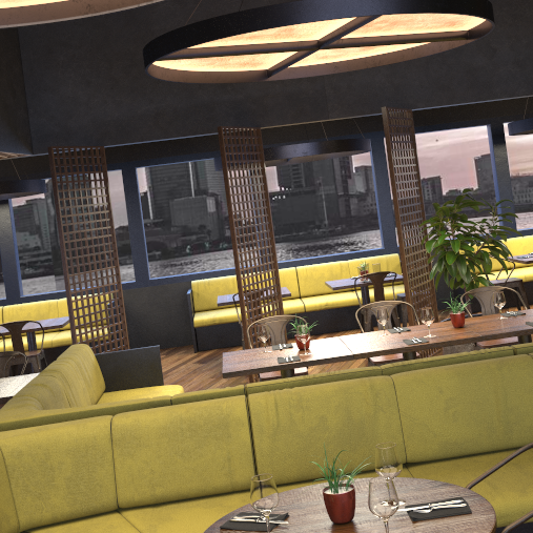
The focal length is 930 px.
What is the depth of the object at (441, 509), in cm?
316.5
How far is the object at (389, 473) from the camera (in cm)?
329.1
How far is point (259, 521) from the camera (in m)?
3.256
